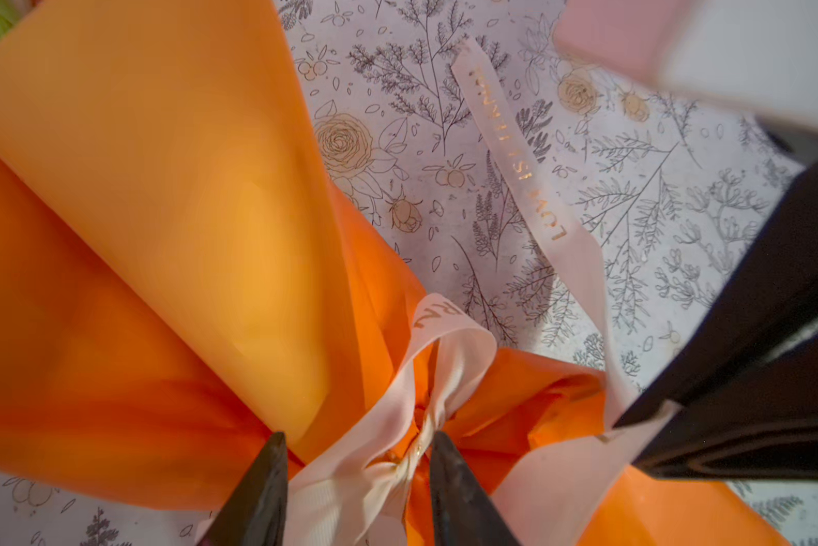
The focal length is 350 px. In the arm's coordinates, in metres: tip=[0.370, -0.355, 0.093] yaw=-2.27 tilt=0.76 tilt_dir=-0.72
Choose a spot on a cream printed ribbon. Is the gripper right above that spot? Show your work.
Cream printed ribbon: at (449, 350)
Going straight down, the gripper lands at: (357, 439)
Error right in the picture ≈ 0.032 m
Error up in the picture ≈ 0.026 m
Picture right, in the arm's axes = (cos(yaw), sin(yaw)) = (cos(-2.27), sin(-2.27)) = (-0.644, -0.765)
Picture up, in the arm's axes = (-sin(yaw), cos(yaw)) = (0.765, -0.644)
Move = error right × picture right + error up × picture up = 0.032 × (-0.644, -0.765) + 0.026 × (0.765, -0.644) = (-0.001, -0.041) m
Goal = tip + move = (0.370, -0.355) + (-0.001, -0.041) = (0.369, -0.396) m
Length of the move = √((-0.001)² + (-0.041)²) = 0.041 m
Lined up (within 0.02 m)? 0.041 ≥ 0.02, so no
